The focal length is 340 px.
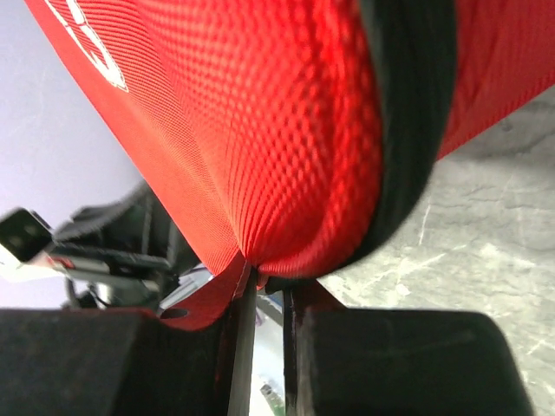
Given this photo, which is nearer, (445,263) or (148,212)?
(445,263)

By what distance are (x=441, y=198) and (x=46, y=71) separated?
76.4 cm

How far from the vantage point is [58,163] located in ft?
2.290

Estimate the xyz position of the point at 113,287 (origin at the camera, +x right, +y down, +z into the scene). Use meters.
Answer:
(-0.145, 0.068, 0.286)

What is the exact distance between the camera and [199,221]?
0.181m

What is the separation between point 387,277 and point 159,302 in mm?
201

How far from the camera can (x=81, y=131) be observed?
2.322 ft

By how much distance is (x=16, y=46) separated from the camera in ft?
2.021

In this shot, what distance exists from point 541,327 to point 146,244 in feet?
0.871

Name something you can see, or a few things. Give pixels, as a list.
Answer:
- kit [261, 147]

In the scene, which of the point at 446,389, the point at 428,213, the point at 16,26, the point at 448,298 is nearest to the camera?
the point at 446,389

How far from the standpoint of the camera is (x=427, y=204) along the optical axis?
0.586 feet

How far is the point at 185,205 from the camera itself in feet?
0.611

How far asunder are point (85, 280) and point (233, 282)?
0.774 feet

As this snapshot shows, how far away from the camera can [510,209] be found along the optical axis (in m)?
0.146

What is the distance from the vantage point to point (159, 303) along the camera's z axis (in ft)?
1.006

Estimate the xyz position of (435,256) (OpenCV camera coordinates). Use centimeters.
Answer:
(8.6, 2.8, 19.4)

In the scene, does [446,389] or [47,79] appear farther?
[47,79]
